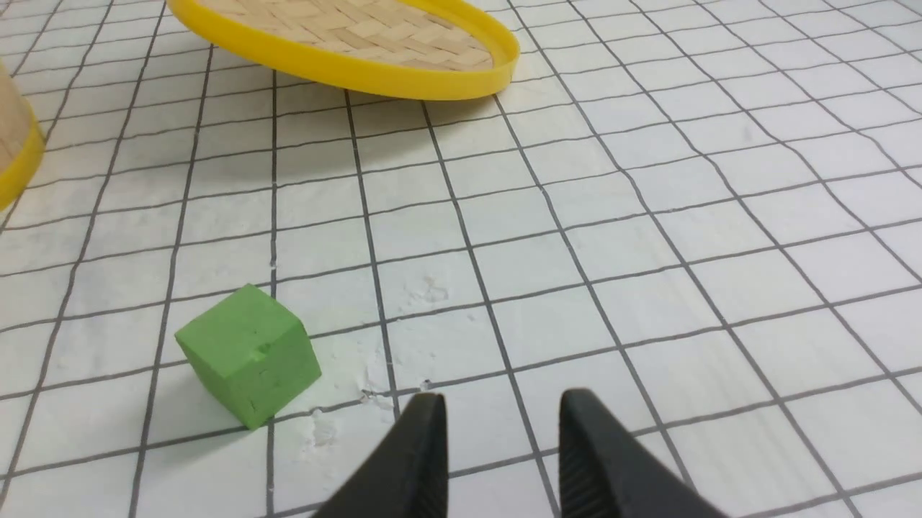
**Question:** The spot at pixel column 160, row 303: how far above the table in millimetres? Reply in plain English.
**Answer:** Its height is 0 millimetres.

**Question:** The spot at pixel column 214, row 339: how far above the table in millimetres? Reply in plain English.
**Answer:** Its height is 35 millimetres.

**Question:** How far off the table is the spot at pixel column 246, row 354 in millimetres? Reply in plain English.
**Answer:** It's 34 millimetres up.

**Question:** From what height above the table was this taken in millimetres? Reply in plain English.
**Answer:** The camera is at 214 millimetres.

